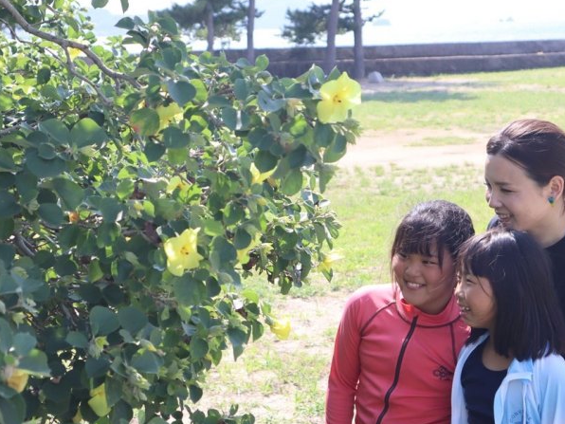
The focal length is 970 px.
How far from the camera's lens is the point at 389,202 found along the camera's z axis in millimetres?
8911

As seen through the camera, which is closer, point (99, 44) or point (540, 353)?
point (540, 353)

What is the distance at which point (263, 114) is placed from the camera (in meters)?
1.56

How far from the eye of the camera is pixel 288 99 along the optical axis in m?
1.51

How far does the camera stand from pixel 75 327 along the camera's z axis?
169 centimetres

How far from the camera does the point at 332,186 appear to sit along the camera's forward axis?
32.6 feet

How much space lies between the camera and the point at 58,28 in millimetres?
2531

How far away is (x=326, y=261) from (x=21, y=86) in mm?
825

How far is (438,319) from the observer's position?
2206 millimetres

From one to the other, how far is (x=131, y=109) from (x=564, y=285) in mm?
971

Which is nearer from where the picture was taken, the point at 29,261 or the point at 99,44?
the point at 29,261

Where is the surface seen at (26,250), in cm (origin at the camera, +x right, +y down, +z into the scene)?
(-46, 7, 174)

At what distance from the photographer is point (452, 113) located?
16911mm

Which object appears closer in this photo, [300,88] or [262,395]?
[300,88]

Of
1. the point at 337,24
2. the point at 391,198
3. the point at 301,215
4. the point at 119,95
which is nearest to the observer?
the point at 119,95

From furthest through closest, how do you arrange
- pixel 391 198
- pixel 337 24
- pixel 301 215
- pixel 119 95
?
1. pixel 337 24
2. pixel 391 198
3. pixel 301 215
4. pixel 119 95

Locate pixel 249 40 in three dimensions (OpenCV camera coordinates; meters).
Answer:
(-0.89, -4.69, 26.47)

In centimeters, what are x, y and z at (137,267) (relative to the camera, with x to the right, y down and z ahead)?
(-24, 9, 162)

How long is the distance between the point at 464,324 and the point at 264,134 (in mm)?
910

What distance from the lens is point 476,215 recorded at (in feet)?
25.7

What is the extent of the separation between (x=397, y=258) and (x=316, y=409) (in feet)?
6.49

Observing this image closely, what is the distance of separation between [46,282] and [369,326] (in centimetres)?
82

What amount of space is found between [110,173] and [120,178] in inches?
10.9
